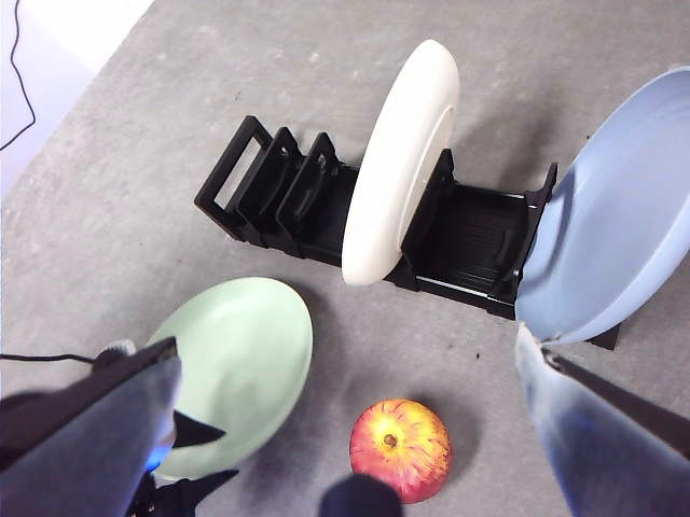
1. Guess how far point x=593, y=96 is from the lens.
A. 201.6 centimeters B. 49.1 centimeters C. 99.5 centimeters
B. 49.1 centimeters
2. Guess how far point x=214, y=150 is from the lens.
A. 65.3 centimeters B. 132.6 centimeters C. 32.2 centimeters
A. 65.3 centimeters
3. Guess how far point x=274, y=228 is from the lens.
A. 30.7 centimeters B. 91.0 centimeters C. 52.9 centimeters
C. 52.9 centimeters
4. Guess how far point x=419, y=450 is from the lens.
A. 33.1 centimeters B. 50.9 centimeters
A. 33.1 centimeters
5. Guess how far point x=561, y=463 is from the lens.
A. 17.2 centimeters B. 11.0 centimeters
B. 11.0 centimeters
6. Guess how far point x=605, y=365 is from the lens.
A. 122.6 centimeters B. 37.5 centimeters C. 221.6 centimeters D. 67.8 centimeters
B. 37.5 centimeters
